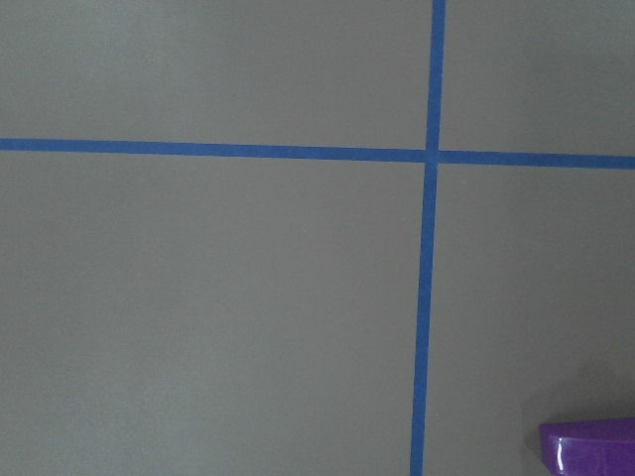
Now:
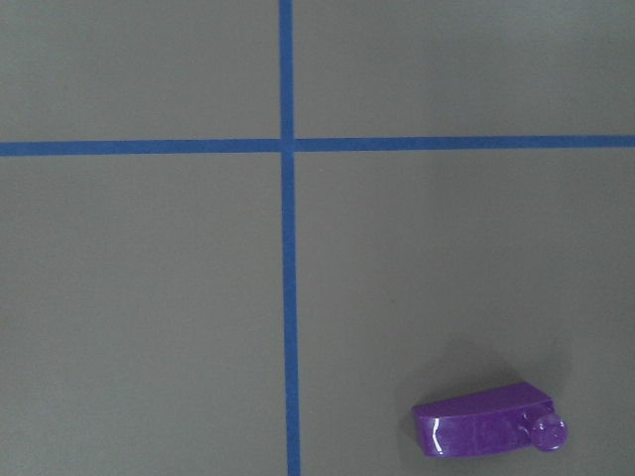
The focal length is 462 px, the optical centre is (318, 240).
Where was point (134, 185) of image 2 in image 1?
[287, 188]
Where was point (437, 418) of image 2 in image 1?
[564, 439]
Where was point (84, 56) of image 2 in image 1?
[252, 69]
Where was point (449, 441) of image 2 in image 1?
[578, 464]
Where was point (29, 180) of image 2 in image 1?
[197, 179]
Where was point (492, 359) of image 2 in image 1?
[629, 386]
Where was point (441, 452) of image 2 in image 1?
[566, 472]
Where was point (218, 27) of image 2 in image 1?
[374, 43]
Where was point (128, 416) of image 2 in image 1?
[265, 398]
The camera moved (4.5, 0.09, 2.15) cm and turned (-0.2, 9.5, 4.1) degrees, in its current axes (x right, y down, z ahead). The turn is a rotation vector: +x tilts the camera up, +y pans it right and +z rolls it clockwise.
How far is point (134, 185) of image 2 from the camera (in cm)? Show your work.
Match in image 1: (287, 188)
Lens distortion: small
Corrected for the turn = (287, 188) rotated by (0.2, -9.5, -4.1) degrees = (205, 190)
Parallax in x = 205 - 134 = 71 px
Pixels from centre = 205 - 318 = -113 px
Depth = (focal length * move right - pixels from centre * move ahead) / parallax = (462 * 4.5 - (-113) * 2.15) / 71 = (2079 - (-242.95)) / 71 = 2321.95 / 71 = 32.7 cm
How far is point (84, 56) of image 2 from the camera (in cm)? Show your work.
Match in image 1: (252, 69)
Lens distortion: small
Corrected for the turn = (252, 69) rotated by (0.2, -9.5, -4.1) degrees = (158, 68)
Parallax in x = 158 - 84 = 74 px
Pixels from centre = 158 - 318 = -160 px
Depth = (focal length * move right - pixels from centre * move ahead) / parallax = (462 * 4.5 - (-160) * 2.15) / 74 = (2079 - (-344)) / 74 = 2423 / 74 = 32.7 cm
